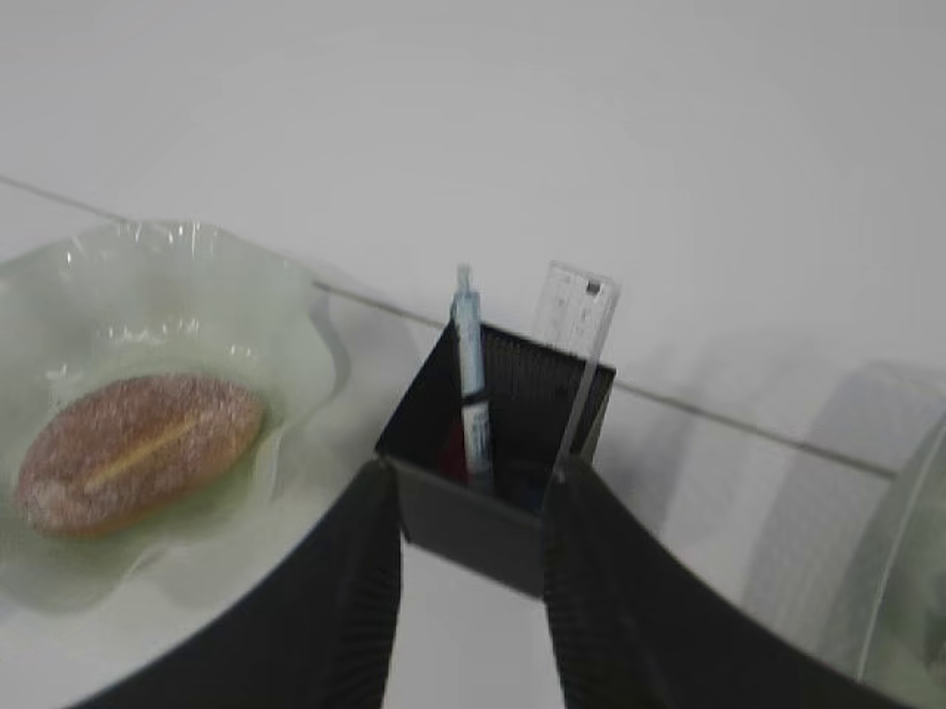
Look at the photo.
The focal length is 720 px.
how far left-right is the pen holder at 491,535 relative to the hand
right 0.4 in
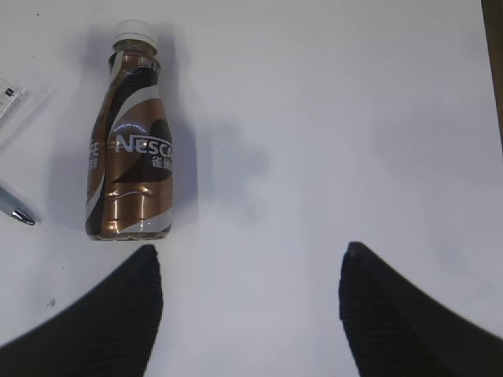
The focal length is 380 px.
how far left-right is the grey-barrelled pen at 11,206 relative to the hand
left 6.9 in
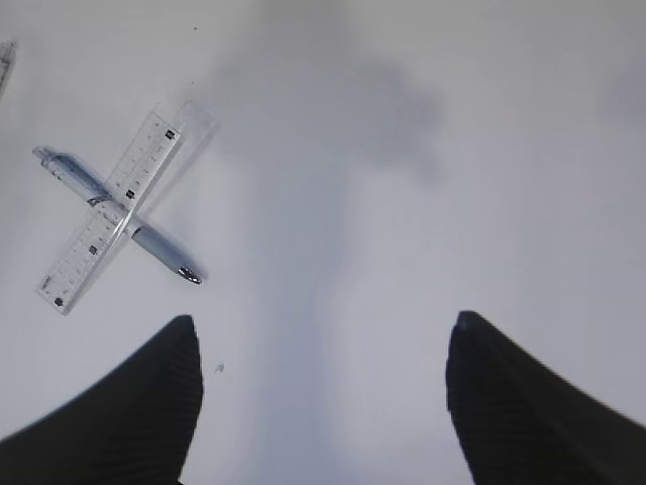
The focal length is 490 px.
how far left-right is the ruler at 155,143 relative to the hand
left 4.1 in
